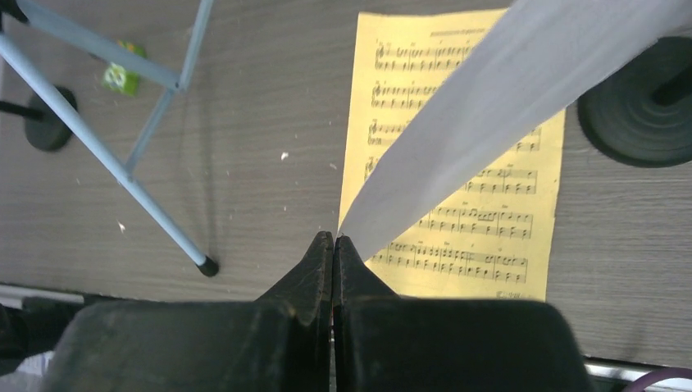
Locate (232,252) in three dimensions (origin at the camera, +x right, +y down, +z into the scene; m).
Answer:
(-0.141, 0.070, 0.438)

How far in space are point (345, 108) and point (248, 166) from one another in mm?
140

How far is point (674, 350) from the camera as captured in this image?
290mm

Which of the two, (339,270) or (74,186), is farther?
(74,186)

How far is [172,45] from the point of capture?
1.630 ft

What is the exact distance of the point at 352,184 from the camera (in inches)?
15.43

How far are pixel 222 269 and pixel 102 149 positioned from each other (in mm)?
194

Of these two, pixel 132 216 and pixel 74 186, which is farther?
pixel 74 186

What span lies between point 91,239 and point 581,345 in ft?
2.07

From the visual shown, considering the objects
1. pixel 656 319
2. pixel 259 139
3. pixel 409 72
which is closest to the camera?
pixel 656 319

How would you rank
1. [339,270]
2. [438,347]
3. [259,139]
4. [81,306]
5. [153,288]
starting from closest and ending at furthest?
1. [438,347]
2. [339,270]
3. [259,139]
4. [153,288]
5. [81,306]

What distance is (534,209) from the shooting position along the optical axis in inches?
12.95

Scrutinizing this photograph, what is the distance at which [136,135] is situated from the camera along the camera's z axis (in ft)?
1.67

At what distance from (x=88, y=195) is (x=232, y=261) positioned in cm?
28.1

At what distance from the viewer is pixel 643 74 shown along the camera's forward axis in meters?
0.30

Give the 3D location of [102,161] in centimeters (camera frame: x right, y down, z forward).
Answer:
(-22.5, -3.2, 32.2)

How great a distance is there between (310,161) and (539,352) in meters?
0.39

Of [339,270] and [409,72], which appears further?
[409,72]

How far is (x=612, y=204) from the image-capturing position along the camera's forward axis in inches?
12.28

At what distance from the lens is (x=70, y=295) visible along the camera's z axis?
1.733 ft

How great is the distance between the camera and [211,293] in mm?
444

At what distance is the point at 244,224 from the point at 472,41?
0.33 metres

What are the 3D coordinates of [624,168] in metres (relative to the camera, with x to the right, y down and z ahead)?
(0.244, -0.024, 0.311)
